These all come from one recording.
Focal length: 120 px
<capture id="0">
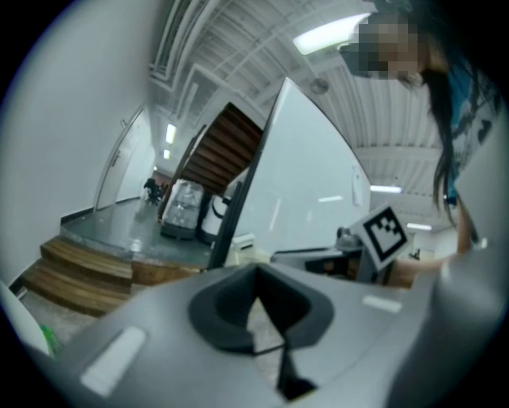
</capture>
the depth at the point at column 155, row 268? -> Estimated at 1.00 m.
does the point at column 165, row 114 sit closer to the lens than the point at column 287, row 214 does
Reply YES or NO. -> NO
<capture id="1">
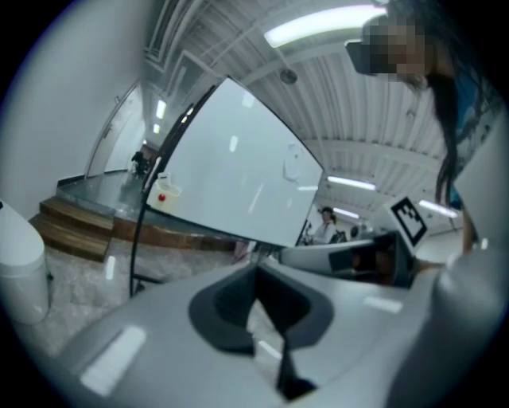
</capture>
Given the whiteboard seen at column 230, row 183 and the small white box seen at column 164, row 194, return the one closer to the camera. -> It looks like the small white box is nearer.
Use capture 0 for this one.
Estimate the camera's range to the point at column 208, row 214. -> About 2.39 m.
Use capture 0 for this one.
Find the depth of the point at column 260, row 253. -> 0.36 m or so.
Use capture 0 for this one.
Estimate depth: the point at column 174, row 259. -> Its depth is about 1.31 m.
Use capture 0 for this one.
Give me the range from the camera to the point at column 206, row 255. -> Close to 1.87 m.
